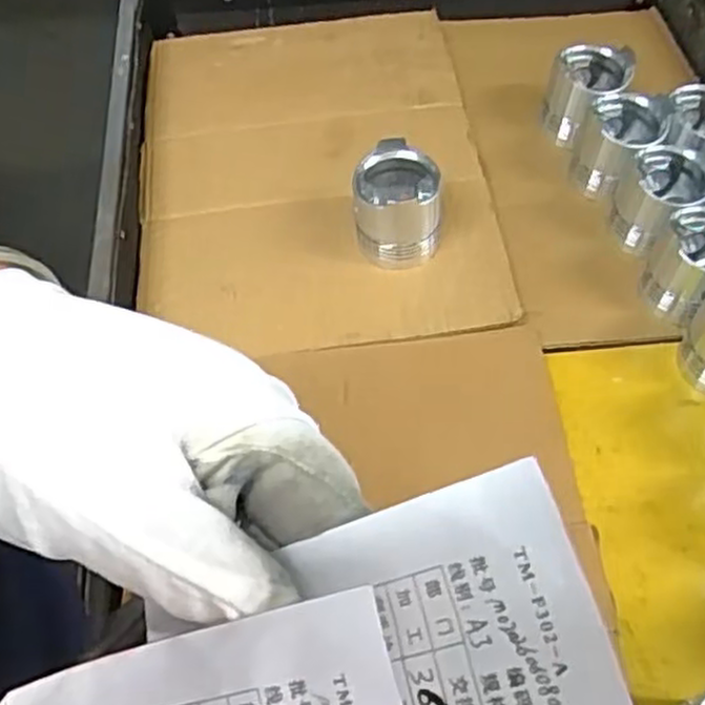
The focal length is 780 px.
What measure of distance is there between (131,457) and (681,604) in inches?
22.23

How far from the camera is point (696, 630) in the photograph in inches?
23.45

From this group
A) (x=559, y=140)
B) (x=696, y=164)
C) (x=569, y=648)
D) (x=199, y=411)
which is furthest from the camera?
(x=559, y=140)

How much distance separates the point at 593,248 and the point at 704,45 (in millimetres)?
366

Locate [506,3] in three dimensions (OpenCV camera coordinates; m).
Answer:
(0.208, -0.469, 1.053)

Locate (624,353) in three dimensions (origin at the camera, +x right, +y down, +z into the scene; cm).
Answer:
(26.0, 0.1, 74.5)

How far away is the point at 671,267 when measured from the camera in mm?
734

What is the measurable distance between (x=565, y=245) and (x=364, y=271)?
0.216 m

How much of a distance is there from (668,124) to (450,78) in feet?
0.908

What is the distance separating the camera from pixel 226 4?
3.376 feet

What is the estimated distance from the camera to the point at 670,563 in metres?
0.628

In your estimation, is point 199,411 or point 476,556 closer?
point 476,556

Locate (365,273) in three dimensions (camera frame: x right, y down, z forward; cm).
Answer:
(1.3, -8.1, 80.8)

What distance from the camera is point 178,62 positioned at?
101.1cm

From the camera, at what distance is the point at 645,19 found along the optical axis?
104.4cm

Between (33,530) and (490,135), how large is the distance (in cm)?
87.0

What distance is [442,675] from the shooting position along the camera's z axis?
156 mm

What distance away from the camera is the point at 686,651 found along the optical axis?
58.9 cm

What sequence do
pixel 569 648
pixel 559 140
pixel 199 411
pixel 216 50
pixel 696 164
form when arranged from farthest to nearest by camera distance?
pixel 216 50 > pixel 559 140 > pixel 696 164 > pixel 199 411 > pixel 569 648

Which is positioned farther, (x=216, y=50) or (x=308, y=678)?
(x=216, y=50)

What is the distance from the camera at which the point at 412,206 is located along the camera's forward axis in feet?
2.378

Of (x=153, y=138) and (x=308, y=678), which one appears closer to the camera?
(x=308, y=678)

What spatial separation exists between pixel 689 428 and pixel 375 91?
0.529 metres
